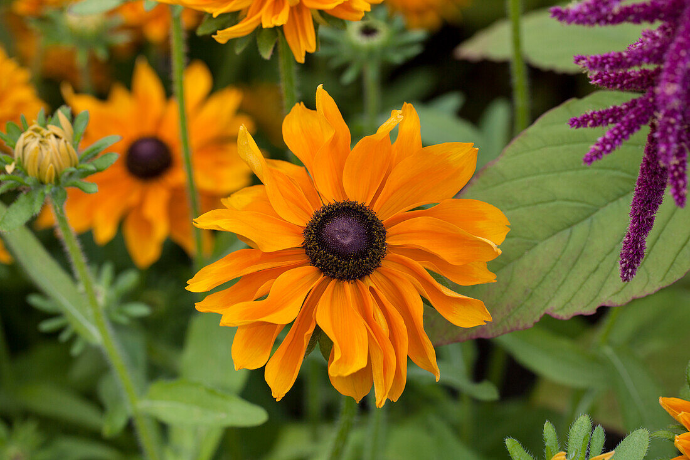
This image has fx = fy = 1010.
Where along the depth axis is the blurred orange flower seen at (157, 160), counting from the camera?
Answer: 43.3 centimeters
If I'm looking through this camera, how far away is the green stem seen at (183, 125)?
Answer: 33.2 centimeters
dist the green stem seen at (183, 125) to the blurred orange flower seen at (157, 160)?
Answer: 10.4 centimeters
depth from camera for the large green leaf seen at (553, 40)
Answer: 39.8 centimeters
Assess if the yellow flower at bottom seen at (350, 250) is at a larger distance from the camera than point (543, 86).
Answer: no
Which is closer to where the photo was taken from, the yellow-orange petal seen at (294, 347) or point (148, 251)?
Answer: the yellow-orange petal seen at (294, 347)
